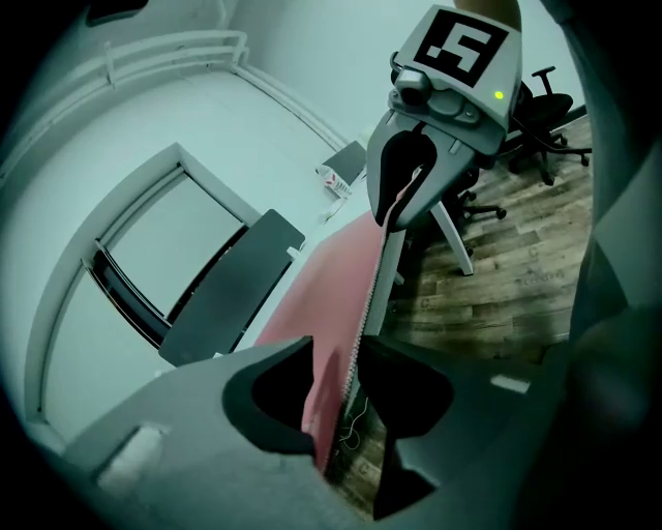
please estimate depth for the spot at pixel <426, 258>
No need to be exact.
I'd estimate 43 inches.
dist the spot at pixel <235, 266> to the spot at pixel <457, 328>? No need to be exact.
About 42 inches apart.
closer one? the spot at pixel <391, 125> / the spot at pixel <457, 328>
the spot at pixel <391, 125>
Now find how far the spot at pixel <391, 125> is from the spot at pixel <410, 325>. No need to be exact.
About 39 inches apart.
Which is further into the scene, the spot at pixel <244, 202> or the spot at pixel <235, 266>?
It would be the spot at pixel <244, 202>.
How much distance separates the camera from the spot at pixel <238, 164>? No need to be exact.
The spot at pixel <238, 164> sits about 29 inches away.
